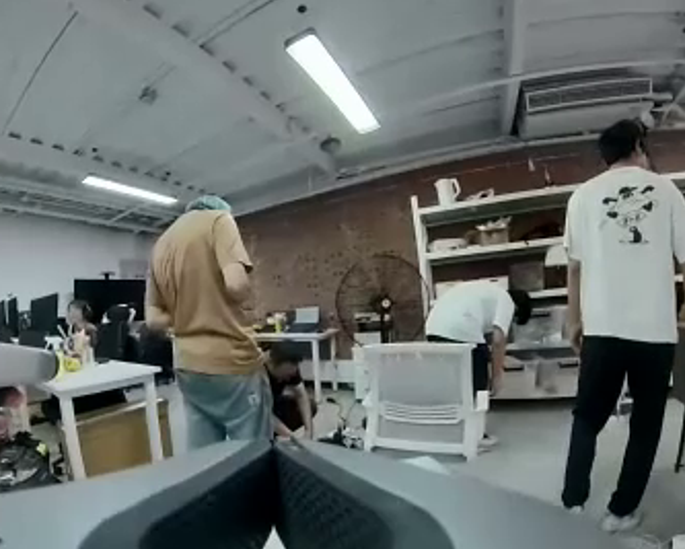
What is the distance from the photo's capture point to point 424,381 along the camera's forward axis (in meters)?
1.28

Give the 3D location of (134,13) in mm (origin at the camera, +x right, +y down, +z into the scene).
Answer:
(-1112, -1574, 1263)

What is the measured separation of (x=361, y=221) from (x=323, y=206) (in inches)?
21.81

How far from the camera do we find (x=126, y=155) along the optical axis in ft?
9.33

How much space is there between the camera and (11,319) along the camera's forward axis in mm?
1777

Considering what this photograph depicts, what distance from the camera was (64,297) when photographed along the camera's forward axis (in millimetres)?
3598

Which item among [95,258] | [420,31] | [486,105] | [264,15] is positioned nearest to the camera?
[264,15]

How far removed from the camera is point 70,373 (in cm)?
130.5

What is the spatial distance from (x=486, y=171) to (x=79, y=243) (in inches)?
228.52

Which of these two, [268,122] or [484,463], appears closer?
[484,463]

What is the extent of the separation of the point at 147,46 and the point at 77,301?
2.44 metres

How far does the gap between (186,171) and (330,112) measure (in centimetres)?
198.6

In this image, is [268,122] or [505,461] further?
[268,122]

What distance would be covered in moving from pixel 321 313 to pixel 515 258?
227.7 cm

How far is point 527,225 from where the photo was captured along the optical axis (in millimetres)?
3033

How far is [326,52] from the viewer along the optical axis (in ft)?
5.40

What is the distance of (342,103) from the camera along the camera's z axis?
85.78 inches

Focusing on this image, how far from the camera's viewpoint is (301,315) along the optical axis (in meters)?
3.77

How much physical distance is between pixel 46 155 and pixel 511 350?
4.85 metres

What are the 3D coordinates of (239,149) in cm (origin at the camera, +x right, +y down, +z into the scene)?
(-111.6, -144.2, 327.4)

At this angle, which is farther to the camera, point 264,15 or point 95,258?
point 95,258

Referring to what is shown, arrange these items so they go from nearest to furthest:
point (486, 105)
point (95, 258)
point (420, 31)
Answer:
point (420, 31)
point (486, 105)
point (95, 258)

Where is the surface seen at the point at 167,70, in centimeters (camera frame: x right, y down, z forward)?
(-123.8, -157.8, 188.7)
